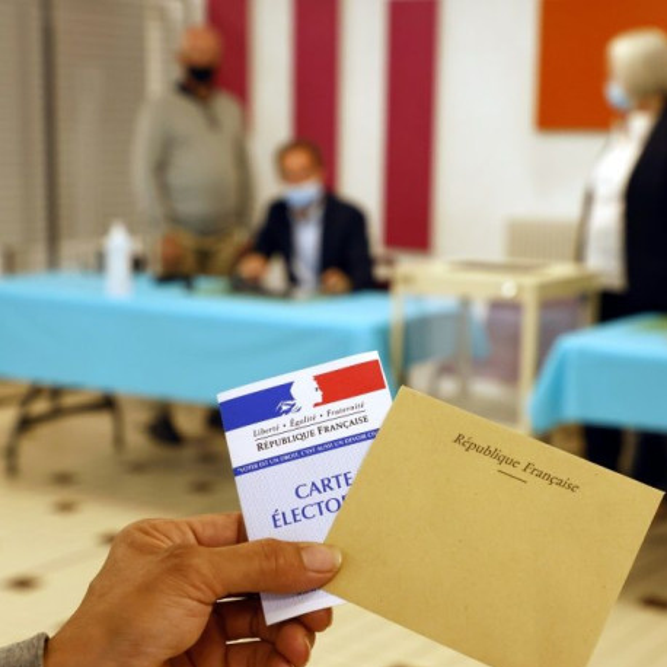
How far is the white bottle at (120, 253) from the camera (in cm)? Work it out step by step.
Opposite edges: (118, 220), (118, 295)
Actual span ≈ 30.2 cm
Span in the image = 295 − 220 = 75 px
Focal length ≈ 1290 px
Depth = focal length × actual span ÷ span in the image = 1290 × 30.2 ÷ 75 = 519.4 cm
